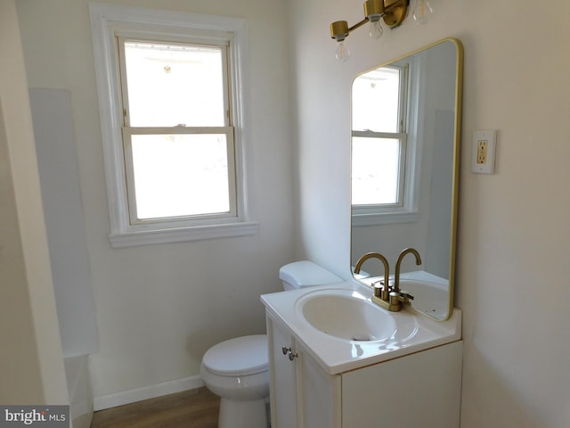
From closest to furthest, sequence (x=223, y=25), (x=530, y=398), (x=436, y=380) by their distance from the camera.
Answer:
(x=530, y=398) < (x=436, y=380) < (x=223, y=25)

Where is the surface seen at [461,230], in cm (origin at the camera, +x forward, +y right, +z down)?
(115, 57, 5)

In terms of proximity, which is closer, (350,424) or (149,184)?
(350,424)

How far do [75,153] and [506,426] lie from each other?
2170 mm

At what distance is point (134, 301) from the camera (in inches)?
83.0

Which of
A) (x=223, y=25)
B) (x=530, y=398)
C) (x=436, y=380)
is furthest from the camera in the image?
(x=223, y=25)

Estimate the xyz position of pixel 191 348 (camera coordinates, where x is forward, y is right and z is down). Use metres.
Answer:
(2.27, -0.60, 0.85)

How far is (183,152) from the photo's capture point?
7.13 feet

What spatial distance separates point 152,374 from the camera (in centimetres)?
220

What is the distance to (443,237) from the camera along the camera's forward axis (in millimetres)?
1194

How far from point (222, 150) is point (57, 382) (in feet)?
4.87

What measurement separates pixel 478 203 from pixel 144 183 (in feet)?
5.78

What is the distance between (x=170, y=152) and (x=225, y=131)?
36 cm

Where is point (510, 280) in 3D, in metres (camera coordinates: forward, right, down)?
(1.01, 0.64, 0.19)

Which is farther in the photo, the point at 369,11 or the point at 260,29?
the point at 260,29

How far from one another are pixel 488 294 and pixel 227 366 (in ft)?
3.96

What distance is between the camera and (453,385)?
3.90 feet

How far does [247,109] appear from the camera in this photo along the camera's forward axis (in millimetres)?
2188

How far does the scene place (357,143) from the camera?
1.63 m

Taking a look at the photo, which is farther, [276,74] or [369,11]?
[276,74]

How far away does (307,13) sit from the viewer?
195 centimetres

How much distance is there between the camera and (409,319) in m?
1.30

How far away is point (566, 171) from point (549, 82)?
0.73ft
